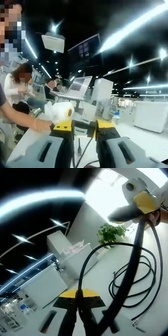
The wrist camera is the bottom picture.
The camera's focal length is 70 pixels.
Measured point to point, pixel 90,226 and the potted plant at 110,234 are 7 ft apart.
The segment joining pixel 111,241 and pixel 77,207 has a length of 9 ft.
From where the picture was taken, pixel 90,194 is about 7 ft away.
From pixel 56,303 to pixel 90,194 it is 10 ft.
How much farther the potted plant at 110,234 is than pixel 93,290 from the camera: 2 ft.
